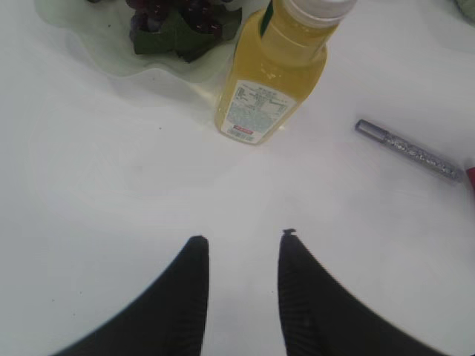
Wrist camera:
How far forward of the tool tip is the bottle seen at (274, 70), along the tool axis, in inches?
5.3 inches.
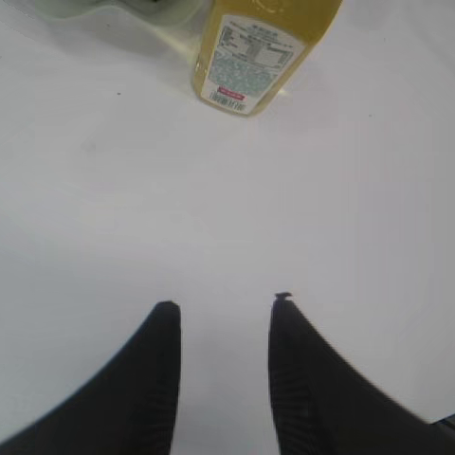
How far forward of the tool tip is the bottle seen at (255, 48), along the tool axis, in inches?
6.0 inches.
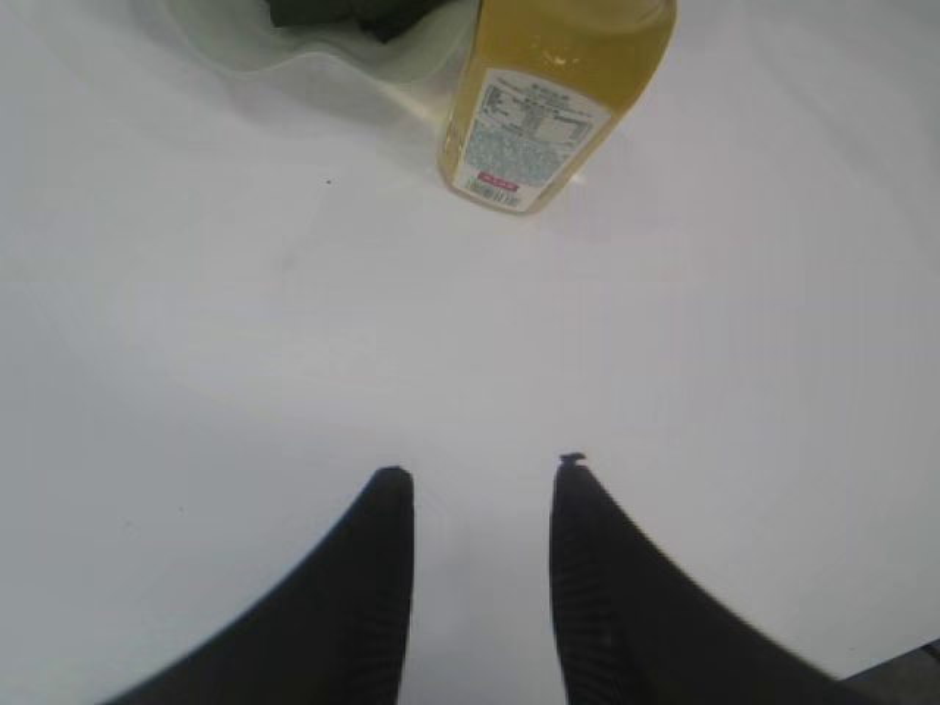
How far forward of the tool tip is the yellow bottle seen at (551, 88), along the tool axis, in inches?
5.5 inches.
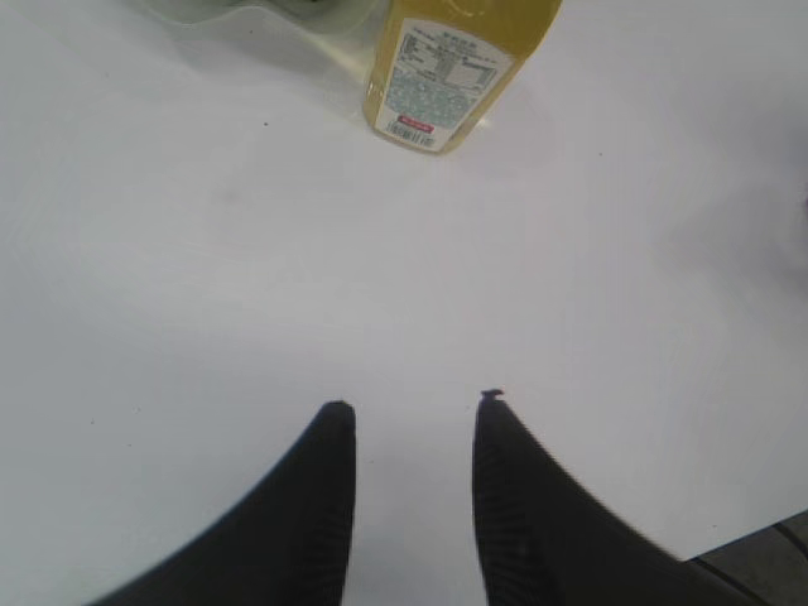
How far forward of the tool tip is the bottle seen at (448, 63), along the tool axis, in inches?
6.0 inches.
